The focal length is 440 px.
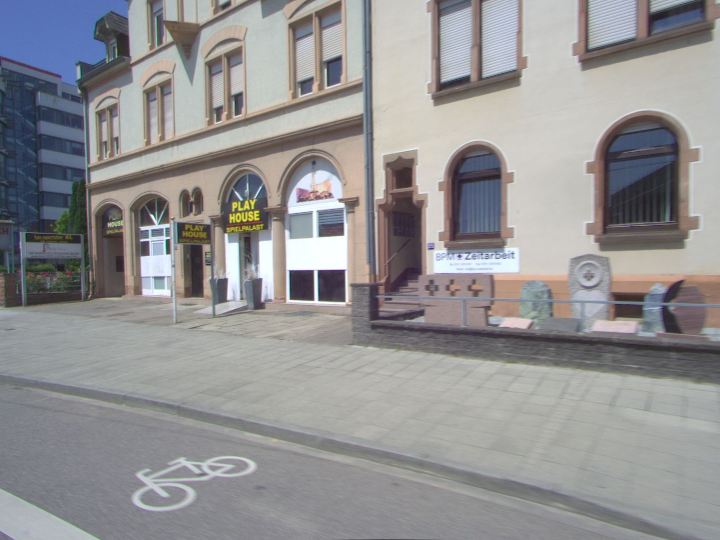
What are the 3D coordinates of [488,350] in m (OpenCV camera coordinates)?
(1.85, 1.11, 6.24)

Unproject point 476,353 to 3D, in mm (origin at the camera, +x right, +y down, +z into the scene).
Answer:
(1714, 1167, 6358)

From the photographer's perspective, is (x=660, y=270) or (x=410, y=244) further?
(x=410, y=244)

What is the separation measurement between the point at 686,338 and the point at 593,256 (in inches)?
72.8

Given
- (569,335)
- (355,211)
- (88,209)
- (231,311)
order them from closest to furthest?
(569,335), (355,211), (231,311), (88,209)

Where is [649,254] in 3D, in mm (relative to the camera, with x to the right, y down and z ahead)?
(5132, -275, 7541)

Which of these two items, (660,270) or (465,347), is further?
(660,270)

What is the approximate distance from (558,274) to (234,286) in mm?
10364

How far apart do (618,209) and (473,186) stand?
460 cm

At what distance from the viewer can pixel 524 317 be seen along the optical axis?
7.64 metres

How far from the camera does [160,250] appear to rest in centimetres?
1802

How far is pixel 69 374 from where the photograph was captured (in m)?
6.72

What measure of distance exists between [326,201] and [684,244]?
27.5 feet

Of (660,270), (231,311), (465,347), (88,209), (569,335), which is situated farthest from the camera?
(88,209)

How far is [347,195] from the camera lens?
11657 mm

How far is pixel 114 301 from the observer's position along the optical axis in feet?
60.2

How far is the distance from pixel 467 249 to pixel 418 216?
302 centimetres

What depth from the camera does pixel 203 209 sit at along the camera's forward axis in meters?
16.2

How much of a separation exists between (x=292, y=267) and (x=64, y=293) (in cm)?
1276

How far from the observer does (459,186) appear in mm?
10106

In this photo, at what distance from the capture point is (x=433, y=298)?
25.9ft

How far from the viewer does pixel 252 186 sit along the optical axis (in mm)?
14313

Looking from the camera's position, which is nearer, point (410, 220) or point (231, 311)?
point (410, 220)
